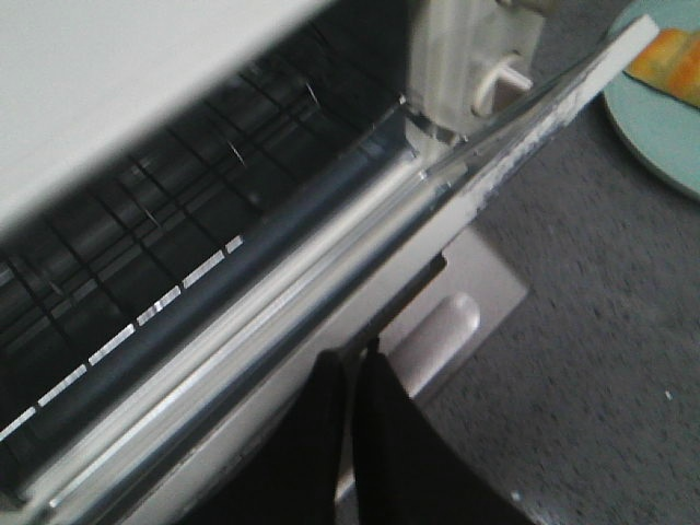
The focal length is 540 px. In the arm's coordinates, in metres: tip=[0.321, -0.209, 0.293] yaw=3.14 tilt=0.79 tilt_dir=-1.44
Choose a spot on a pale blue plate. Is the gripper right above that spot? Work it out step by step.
Pale blue plate: pixel (660, 126)
Where the gripper would land: (381, 448)
Error right in the picture ≈ 0.173 m
Error up in the picture ≈ 0.189 m
Picture right, in the arm's axes = (cos(yaw), sin(yaw)) = (cos(3.14), sin(3.14)) = (-1.000, 0.002)
Picture up, in the arm's axes = (-sin(yaw), cos(yaw)) = (-0.002, -1.000)
Move = error right × picture right + error up × picture up = 0.173 × (-1.000, 0.002) + 0.189 × (-0.002, -1.000) = (-0.173, -0.189) m
Target = tip + move = (0.321, -0.209) + (-0.173, -0.189) = (0.148, -0.398) m
Length of the move = √((-0.173)² + (-0.189)²) = 0.256 m
Lined up (within 0.02 m)? 0.256 ≥ 0.02, so no
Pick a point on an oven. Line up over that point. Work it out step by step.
Oven: pixel (176, 308)
Where the gripper would land: (381, 448)
Error right in the picture ≈ -0.108 m
Error up in the picture ≈ 0.067 m
Picture right, in the arm's axes = (cos(yaw), sin(yaw)) = (cos(3.14), sin(3.14)) = (-1.000, 0.002)
Picture up, in the arm's axes = (-sin(yaw), cos(yaw)) = (-0.002, -1.000)
Move = error right × picture right + error up × picture up = -0.108 × (-1.000, 0.002) + 0.067 × (-0.002, -1.000) = (0.108, -0.067) m
Target = tip + move = (0.321, -0.209) + (0.108, -0.067) = (0.429, -0.276) m
Length of the move = √(0.108² + (-0.067)²) = 0.127 m
Lined up before the move (within 0.02 m)? 0.127 ≥ 0.02, so no
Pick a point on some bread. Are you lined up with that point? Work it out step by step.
Bread: pixel (667, 66)
Where the gripper would land: (381, 448)
Error right in the picture ≈ 0.181 m
Error up in the picture ≈ 0.227 m
Picture right, in the arm's axes = (cos(yaw), sin(yaw)) = (cos(3.14), sin(3.14)) = (-1.000, 0.002)
Picture up, in the arm's axes = (-sin(yaw), cos(yaw)) = (-0.002, -1.000)
Move = error right × picture right + error up × picture up = 0.181 × (-1.000, 0.002) + 0.227 × (-0.002, -1.000) = (-0.181, -0.227) m
Target = tip + move = (0.321, -0.209) + (-0.181, -0.227) = (0.140, -0.436) m
Length of the move = √((-0.181)² + (-0.227)²) = 0.290 m
Lined up (within 0.02 m)? 0.290 ≥ 0.02, so no
